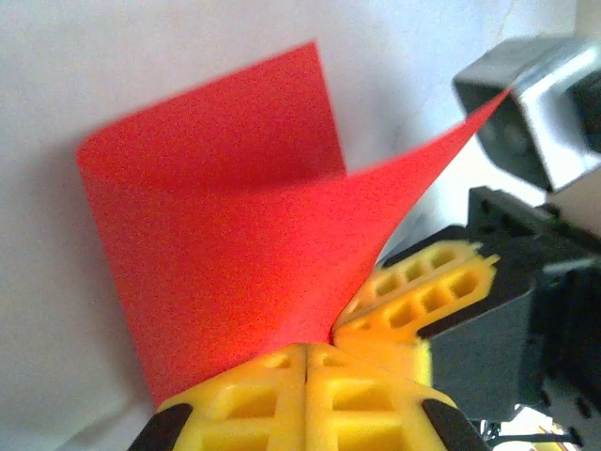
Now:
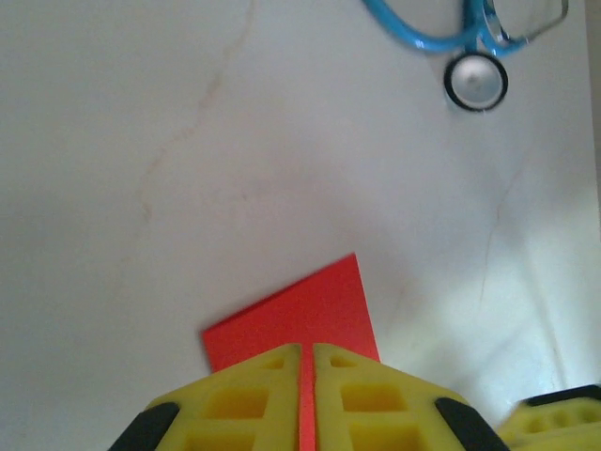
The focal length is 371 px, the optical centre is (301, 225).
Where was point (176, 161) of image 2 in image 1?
out of view
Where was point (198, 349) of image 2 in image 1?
[36, 214]
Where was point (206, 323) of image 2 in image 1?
[44, 154]
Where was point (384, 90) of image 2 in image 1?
out of view
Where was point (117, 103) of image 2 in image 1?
out of view
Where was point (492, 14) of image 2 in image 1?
out of view
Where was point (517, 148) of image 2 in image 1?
out of view
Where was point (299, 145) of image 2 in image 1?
out of view
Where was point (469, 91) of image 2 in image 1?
out of view
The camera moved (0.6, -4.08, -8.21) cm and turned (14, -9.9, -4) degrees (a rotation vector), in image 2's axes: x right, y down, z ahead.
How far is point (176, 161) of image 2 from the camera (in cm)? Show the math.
In image 1: out of view, so can't triangulate
Depth by eye ≈ 15.1 cm
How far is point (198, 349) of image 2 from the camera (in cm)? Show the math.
In image 1: (36, 214)
Lens distortion: small
With the camera's turn undone = (36, 214) rotated by (-14, 9.9, 4) degrees = (118, 288)
Disparity in x = 118 - 198 = -80 px
Pixels from centre = 118 - 301 = -183 px
Depth = (focal length · move right - pixels from centre · move ahead) / disparity = (371 · 0.6 - (-183) · (-8.21)) / (-80) = (222.6 - 1502.43) / (-80) = -1279.83 / (-80) = 16.0 cm
